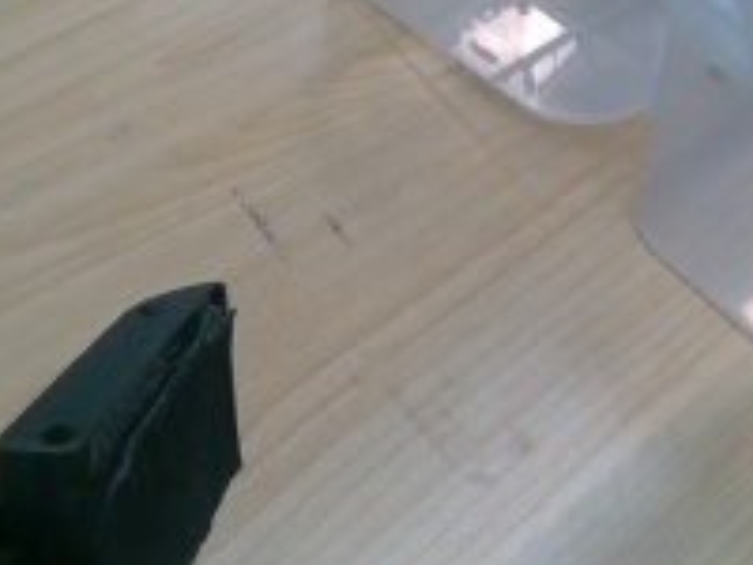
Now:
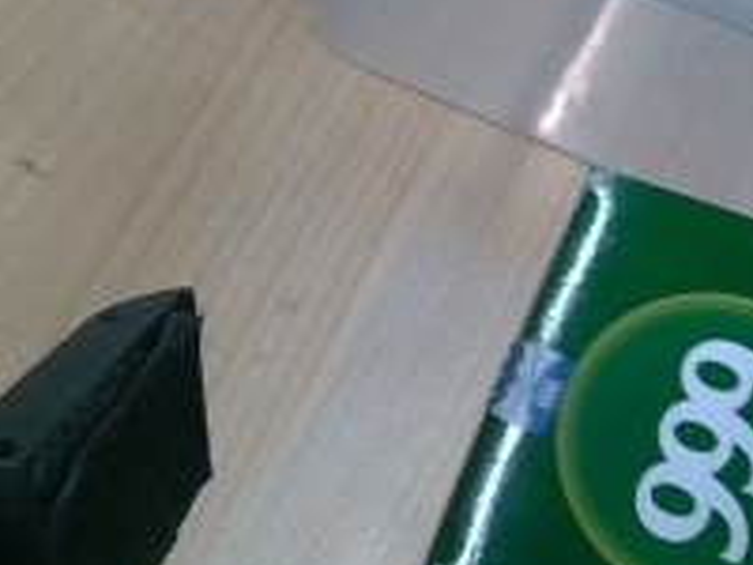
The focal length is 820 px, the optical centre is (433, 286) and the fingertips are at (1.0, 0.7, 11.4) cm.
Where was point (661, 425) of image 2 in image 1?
out of view
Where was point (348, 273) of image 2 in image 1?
[591, 437]
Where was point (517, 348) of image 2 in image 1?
out of view
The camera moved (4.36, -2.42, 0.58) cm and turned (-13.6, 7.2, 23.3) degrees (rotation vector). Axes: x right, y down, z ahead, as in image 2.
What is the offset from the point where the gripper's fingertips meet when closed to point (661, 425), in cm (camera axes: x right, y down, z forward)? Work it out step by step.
In image 1: out of view, so can't triangulate
Estimated depth ≈ 14.4 cm
Right of the camera = (x − centre x) × depth ÷ focal length = (661 − 433) × 14.4 ÷ 820 = 4.0 cm
Down from the camera = (y − centre y) × depth ÷ focal length = (425 − 286) × 14.4 ÷ 820 = 2.4 cm
Offset = (right, down, depth) − fingertips = (4.0, 2.4, 14.4) − (1.0, 0.7, 11.4) = (3.0, 1.7, 3.0) cm
Between the fingers? no
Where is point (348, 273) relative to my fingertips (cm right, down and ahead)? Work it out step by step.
In image 1: (591, 437)
Lens distortion: small
With the camera's turn undone = (591, 437) rotated by (13.6, -7.2, -23.3) degrees = (494, 192)
Disparity in x = 494 − 348 = 146 px
Pixels from centre = 494 − 433 = 61 px
Depth = (focal length × move right − pixels from centre × move ahead) ÷ disparity = (820 × 4.36 − 61 × 0.58) ÷ 146 = (3575.2 − 35.38) ÷ 146 = 3539.82 ÷ 146 = 24.2 cm
Right of the camera = (x − centre x) × depth ÷ focal length = (348 − 433) × 24.2 ÷ 820 = -2.5 cm
Down from the camera = (y − centre y) × depth ÷ focal length = (273 − 286) × 24.2 ÷ 820 = -0.4 cm
Offset = (right, down, depth) − fingertips = (-2.5, -0.4, 24.2) − (1.0, 0.7, 11.4) = (-3.5, -1.1, 12.8) cm
Between the fingers? no
